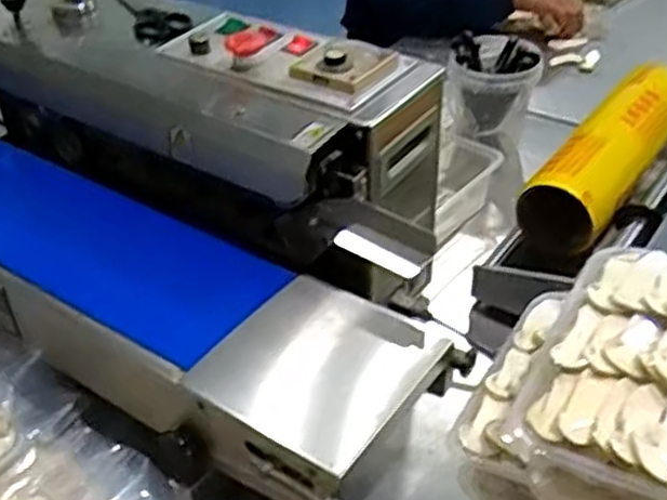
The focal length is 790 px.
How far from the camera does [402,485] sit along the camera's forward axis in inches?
26.61

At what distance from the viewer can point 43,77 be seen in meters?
0.78

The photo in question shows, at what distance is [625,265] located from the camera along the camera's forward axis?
20.10 inches

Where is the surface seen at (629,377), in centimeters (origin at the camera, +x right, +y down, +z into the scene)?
(16.2, 7.0, 43.6)

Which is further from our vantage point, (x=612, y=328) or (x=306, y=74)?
(x=306, y=74)

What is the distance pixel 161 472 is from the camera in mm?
619

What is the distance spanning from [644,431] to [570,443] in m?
0.04

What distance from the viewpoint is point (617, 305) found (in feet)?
1.59

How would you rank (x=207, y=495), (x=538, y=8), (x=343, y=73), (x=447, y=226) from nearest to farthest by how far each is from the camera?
(x=207, y=495)
(x=343, y=73)
(x=447, y=226)
(x=538, y=8)

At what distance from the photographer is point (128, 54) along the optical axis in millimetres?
779

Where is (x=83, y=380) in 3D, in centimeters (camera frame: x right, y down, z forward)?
(-21.4, 11.1, 66.8)

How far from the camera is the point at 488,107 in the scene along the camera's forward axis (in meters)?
1.05

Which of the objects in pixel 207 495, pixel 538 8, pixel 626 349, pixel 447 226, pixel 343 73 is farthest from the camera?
pixel 538 8

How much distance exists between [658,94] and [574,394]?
25.33 inches

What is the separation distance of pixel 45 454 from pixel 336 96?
0.38m

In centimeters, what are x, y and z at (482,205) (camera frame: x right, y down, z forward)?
(19.0, -5.7, 101.3)

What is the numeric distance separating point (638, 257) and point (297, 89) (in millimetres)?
318

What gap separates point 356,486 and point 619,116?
20.65 inches

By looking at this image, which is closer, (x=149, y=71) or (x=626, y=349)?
(x=626, y=349)

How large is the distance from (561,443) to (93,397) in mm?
415

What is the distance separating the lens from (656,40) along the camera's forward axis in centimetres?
177.9

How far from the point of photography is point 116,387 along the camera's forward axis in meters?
0.65

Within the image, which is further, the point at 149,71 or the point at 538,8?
the point at 538,8
